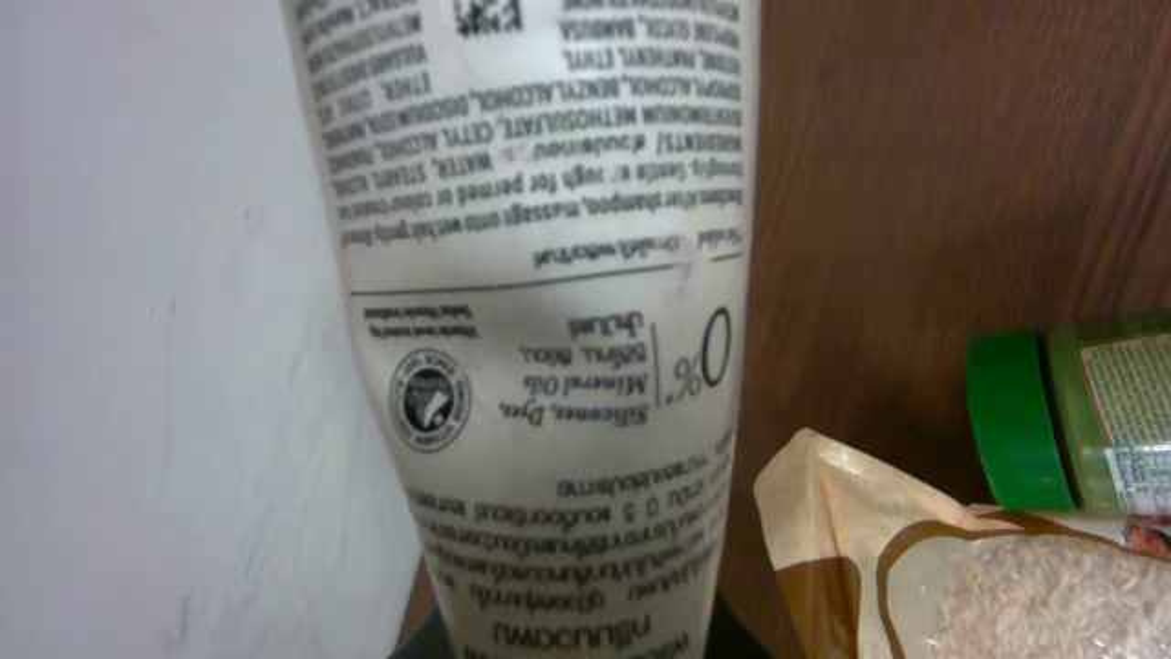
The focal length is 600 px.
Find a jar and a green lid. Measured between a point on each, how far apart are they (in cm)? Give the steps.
Jar: at (1067, 385), depth ≈ 18.8 cm
Green lid: at (1014, 432), depth ≈ 19.7 cm
Difference in the image plane ≈ 2.0 cm
Depth difference = 19.7 - 18.8 = 0.9 cm
Distance = √(difference in the image plane² + depth difference²) = √(2.0² + 0.9²) = 2.2 cm
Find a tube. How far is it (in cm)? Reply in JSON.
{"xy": [535, 127], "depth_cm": 4.3}
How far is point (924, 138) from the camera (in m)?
0.300
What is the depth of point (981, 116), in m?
0.284
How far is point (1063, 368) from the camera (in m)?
0.191
